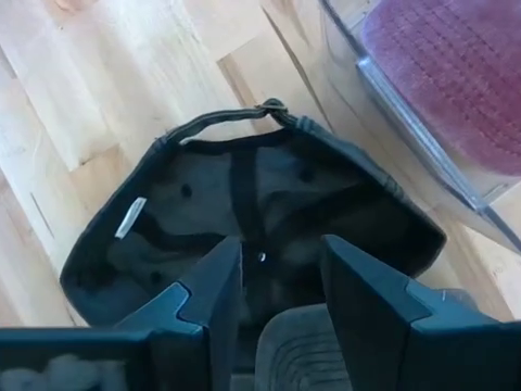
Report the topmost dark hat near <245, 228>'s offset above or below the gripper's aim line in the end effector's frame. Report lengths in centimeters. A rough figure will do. The gripper's vertical error to the topmost dark hat near <245, 228>, expressed in its own frame, is 5 centimetres down.
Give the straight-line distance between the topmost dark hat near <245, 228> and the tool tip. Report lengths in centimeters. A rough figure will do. Measured from the fingertips, the topmost dark hat near <245, 228> is 13 centimetres away.
